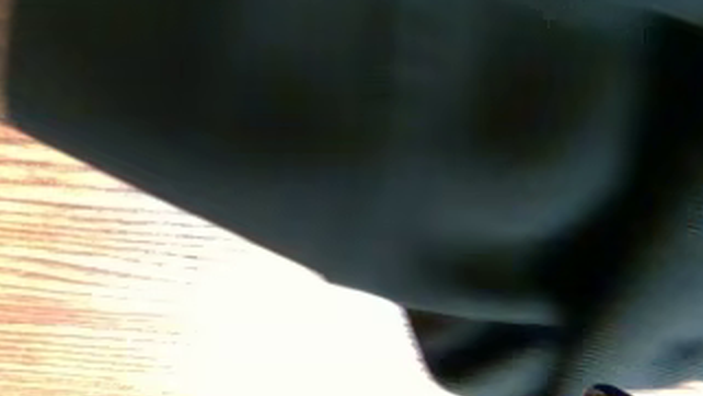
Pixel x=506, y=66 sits 13 cm from the camera.
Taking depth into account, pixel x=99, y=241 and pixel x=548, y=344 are 11 cm apart.
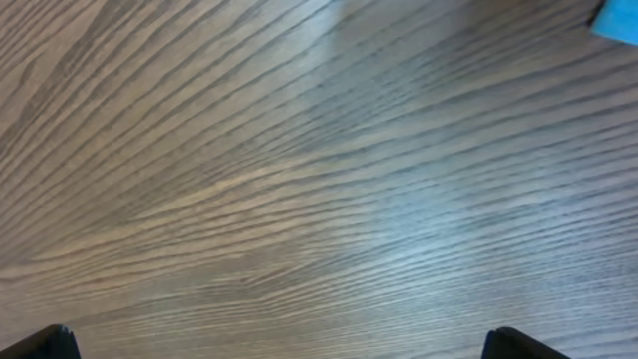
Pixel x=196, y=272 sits 31 cm from the camera.
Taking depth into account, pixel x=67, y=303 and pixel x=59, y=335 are 36 cm apart.
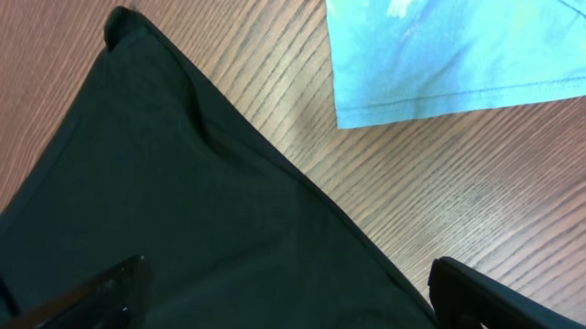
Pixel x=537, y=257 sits 25 cm from the camera.
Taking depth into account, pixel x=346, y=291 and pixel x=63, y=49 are 36 cm apart.
